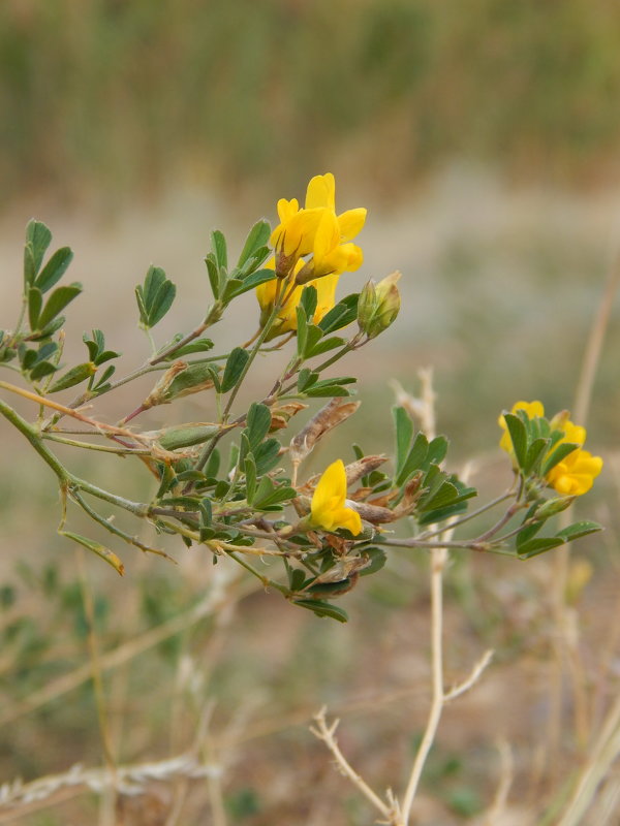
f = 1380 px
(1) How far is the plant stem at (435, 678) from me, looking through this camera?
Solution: approximately 10.8 inches
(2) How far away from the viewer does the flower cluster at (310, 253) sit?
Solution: approximately 8.2 inches
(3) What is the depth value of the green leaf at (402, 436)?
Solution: approximately 8.9 inches
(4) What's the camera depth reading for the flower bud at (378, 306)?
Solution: approximately 8.3 inches
